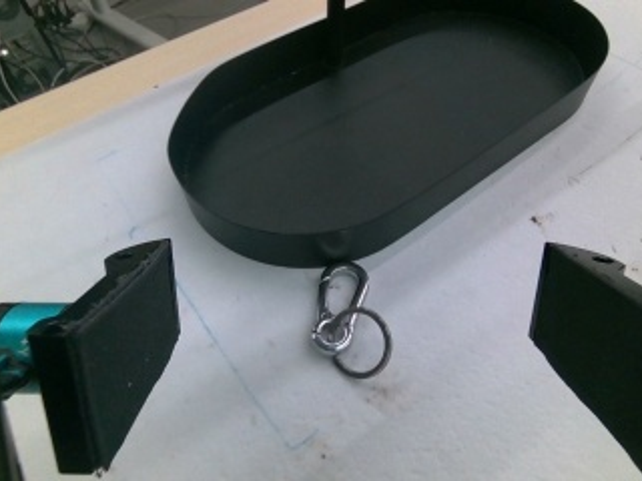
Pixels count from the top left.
Operator: Less than 20 inches from the camera: is that where the surface at column 307, row 333 is?
Robot: Yes
Operator: If you measured straight from the small carabiner clip at column 340, row 305 to the surface at column 259, row 245 with a ruler, what would you get?
Robot: 1.9 inches
Operator: How much distance lies between the surface at column 219, row 321 and the surface at column 307, row 333, point to point?
Robot: 1.7 inches
Operator: From the camera, how far is the surface at column 490, row 43?
Robot: 12.9 inches
Operator: Give me the direct distance from the surface at column 490, row 43 to the surface at column 630, row 319.
Robot: 12.2 inches
Operator: If I drew a straight line from the surface at column 301, row 139 to the surface at column 161, row 29, how long would it be?
Robot: 64.9 inches
Operator: The small carabiner clip at column 340, row 305 closer than 4 inches to the lens?
Robot: No
